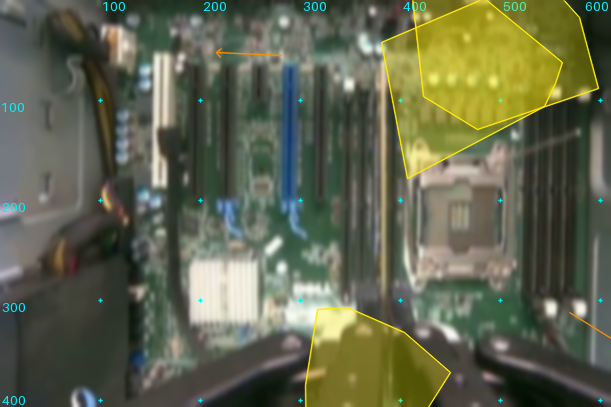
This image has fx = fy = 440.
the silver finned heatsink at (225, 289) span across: 46mm
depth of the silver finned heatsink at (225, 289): 288mm
